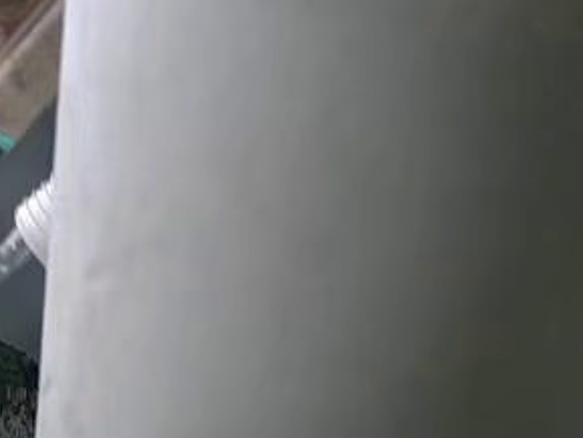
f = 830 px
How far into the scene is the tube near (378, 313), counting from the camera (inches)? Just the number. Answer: 2.2
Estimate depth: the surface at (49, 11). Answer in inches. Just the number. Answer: 40.9
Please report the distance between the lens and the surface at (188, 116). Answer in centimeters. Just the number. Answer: 5.8
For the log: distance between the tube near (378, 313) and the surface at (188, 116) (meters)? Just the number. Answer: 0.019
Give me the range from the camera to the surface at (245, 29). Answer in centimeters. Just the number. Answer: 5.6
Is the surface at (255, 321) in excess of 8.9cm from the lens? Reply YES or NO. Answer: NO
